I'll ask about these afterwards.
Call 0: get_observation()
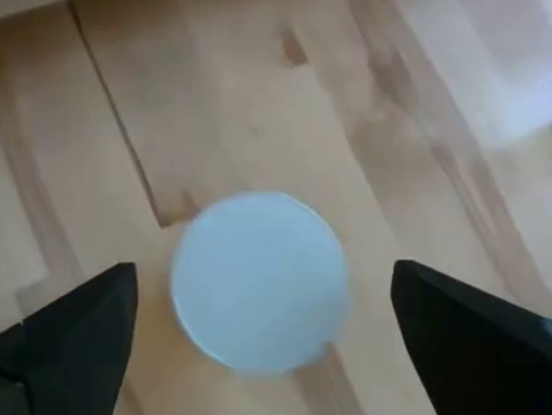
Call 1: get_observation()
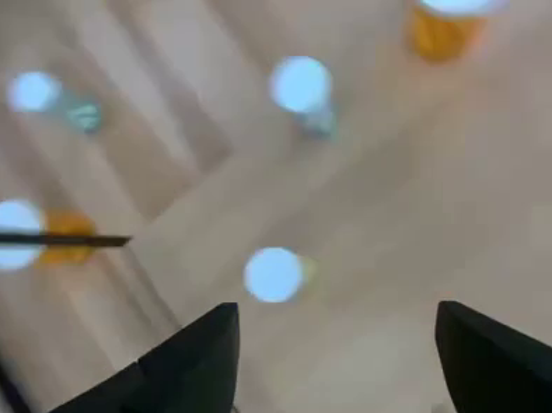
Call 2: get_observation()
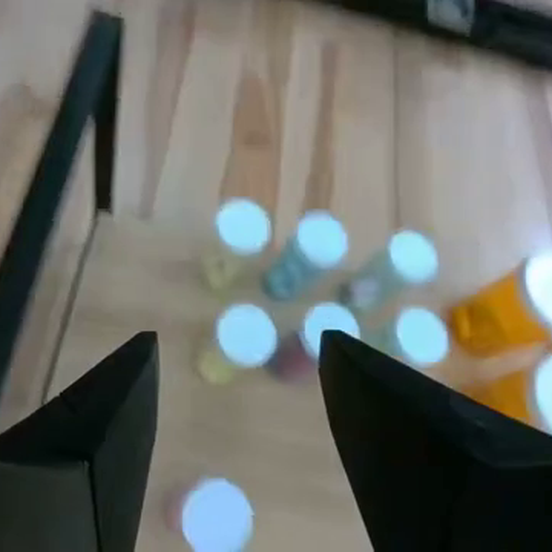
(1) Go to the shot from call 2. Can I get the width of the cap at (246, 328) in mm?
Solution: My estimate is 27 millimetres.
